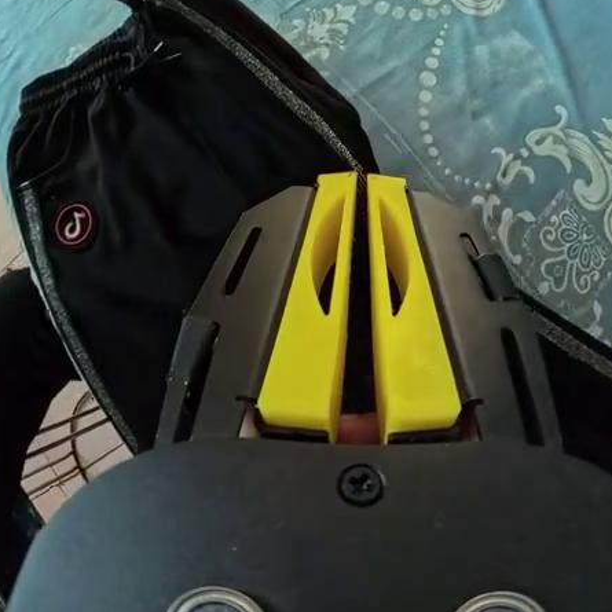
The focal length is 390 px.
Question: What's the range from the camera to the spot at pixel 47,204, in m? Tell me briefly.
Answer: The spot at pixel 47,204 sits about 0.367 m away.

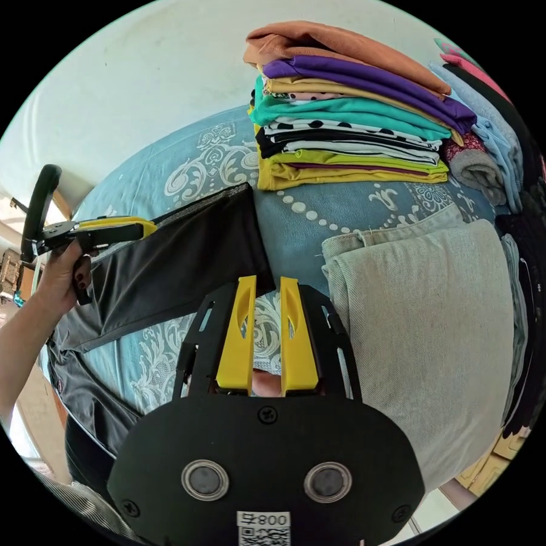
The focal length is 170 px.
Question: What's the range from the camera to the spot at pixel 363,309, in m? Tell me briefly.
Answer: The spot at pixel 363,309 sits about 0.130 m away.

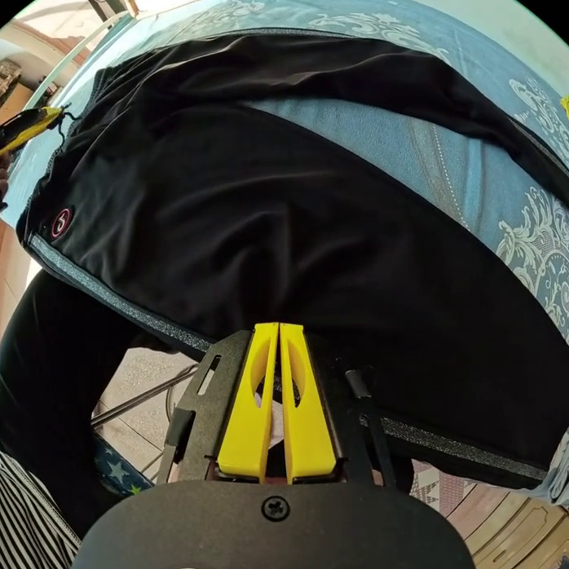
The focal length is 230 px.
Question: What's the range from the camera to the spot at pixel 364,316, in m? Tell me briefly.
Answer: The spot at pixel 364,316 sits about 0.190 m away.

